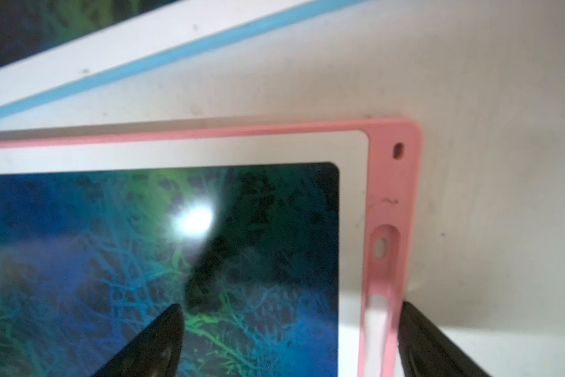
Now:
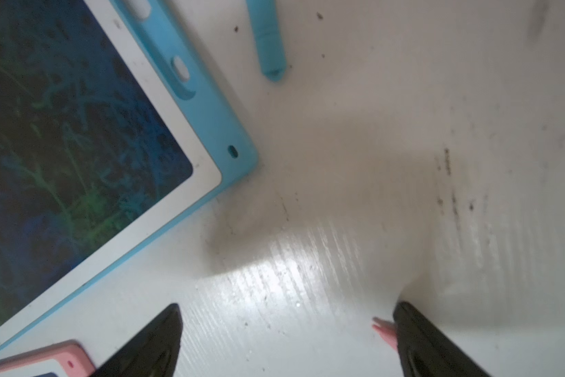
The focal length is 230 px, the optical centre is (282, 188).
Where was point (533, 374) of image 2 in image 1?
out of view
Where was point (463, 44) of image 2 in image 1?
out of view
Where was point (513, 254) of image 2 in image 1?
out of view
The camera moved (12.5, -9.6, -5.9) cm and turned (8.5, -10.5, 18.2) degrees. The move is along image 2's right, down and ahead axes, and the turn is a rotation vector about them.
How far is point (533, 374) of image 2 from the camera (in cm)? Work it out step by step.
Match in image 1: out of view, so can't triangulate
Depth by eye ≈ 9.1 cm
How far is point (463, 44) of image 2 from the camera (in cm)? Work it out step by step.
Match in image 1: out of view, so can't triangulate
Depth by eye ≈ 7.0 cm
